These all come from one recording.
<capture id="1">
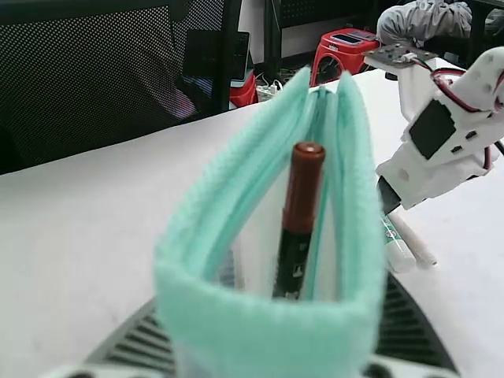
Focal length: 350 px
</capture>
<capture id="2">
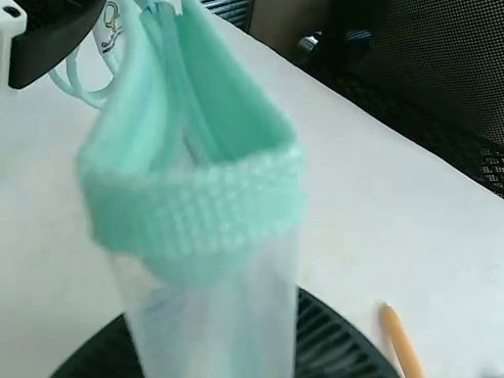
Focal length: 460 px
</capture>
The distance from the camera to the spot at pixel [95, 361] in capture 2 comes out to 0.090m.
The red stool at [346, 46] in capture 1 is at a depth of 1.983m.
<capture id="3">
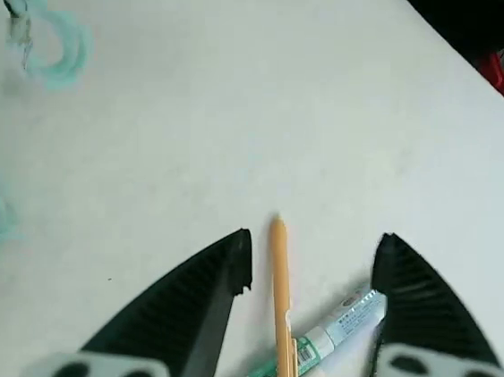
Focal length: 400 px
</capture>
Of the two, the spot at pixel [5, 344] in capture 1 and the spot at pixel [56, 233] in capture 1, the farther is the spot at pixel [56, 233] in capture 1.
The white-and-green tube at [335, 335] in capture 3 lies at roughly 0.291m from the camera.
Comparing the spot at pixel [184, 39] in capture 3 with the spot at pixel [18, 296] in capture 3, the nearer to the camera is the spot at pixel [18, 296] in capture 3.
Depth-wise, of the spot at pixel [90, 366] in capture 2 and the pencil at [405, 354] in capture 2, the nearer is the spot at pixel [90, 366] in capture 2.
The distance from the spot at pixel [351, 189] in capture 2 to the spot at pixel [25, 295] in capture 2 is 0.280m.
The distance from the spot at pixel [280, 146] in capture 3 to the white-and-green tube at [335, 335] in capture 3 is 0.145m.
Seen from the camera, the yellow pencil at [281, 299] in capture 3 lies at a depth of 0.286m.
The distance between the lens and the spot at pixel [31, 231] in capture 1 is 0.349m.
